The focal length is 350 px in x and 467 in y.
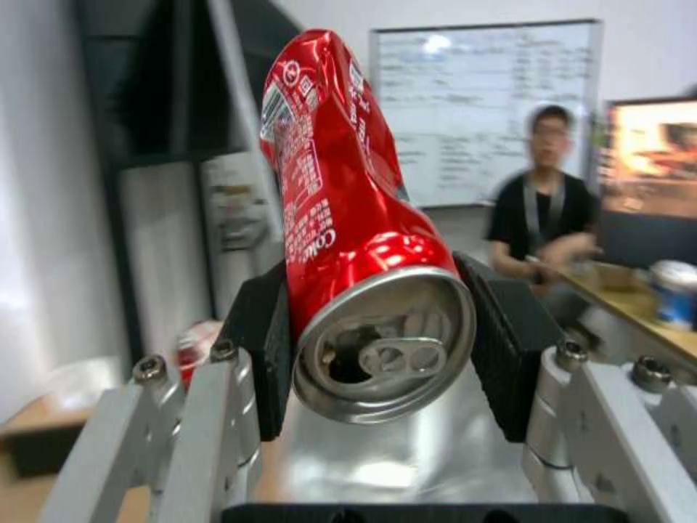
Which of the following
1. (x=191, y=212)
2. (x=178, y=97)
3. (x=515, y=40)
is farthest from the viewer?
(x=515, y=40)

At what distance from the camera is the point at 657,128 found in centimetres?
100.3

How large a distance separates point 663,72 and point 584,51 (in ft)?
2.03

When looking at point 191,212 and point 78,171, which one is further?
point 191,212

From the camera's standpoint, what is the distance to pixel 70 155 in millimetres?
762

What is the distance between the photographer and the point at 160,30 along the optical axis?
889 millimetres

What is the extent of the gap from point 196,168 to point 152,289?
412 mm

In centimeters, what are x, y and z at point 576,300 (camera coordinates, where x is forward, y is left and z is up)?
(135.4, -87.2, -10.3)

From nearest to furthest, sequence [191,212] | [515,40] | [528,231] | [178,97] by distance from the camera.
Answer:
1. [178,97]
2. [191,212]
3. [528,231]
4. [515,40]

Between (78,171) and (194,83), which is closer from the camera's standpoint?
(78,171)

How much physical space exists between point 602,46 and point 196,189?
9.017 ft

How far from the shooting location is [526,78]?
7.922 feet

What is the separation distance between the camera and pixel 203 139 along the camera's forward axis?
43.29 inches

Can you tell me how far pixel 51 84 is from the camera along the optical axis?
2.353ft

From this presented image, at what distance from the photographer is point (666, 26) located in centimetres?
242.6

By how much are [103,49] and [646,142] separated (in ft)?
4.60

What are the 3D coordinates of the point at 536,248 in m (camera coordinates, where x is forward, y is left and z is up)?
(1.658, -0.878, 0.056)

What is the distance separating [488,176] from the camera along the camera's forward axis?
2525 millimetres

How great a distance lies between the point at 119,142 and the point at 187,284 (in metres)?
0.52

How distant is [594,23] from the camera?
7.815 ft

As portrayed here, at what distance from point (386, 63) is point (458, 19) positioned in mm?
531

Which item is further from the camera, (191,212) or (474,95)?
(474,95)

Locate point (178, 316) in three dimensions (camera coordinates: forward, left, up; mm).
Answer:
(1162, 568, -128)
